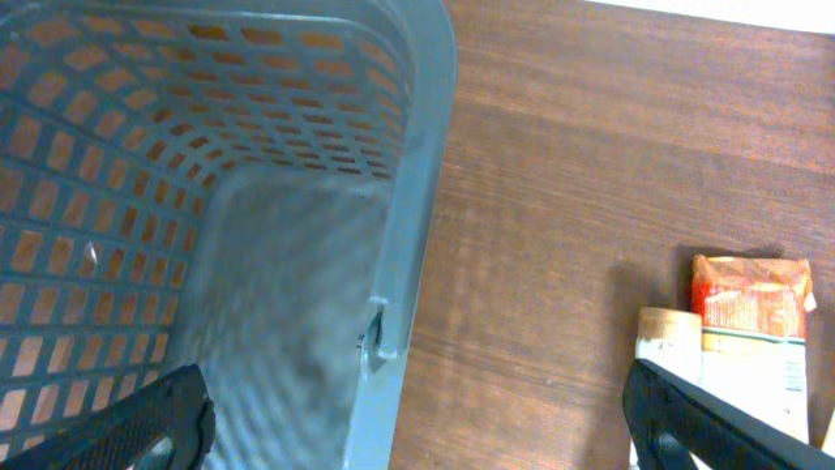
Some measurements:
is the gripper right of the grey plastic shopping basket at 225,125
yep
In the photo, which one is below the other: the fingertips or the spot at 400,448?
the spot at 400,448
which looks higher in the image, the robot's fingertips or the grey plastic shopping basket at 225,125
the grey plastic shopping basket at 225,125
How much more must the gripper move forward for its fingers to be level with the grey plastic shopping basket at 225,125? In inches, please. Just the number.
11.4
